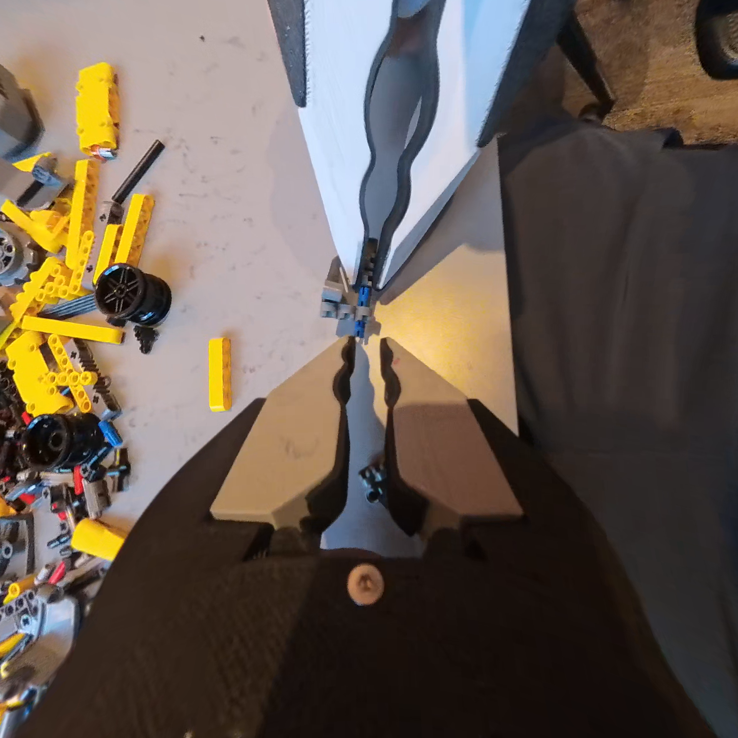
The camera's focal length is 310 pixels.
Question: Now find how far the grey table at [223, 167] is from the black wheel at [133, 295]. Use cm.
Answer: 9.2 centimeters.

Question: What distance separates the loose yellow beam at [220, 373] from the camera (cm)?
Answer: 16.5 centimeters.

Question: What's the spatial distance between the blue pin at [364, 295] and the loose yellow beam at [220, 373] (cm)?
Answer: 8.8 centimeters.

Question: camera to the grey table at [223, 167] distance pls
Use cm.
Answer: 18.6 centimeters.

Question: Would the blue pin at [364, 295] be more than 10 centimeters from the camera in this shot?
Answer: Yep.

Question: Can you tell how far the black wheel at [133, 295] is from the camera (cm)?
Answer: 16.8 centimeters.

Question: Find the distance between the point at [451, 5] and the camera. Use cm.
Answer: 8.8 centimeters.

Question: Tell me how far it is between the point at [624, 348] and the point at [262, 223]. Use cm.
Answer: 24.5 centimeters.

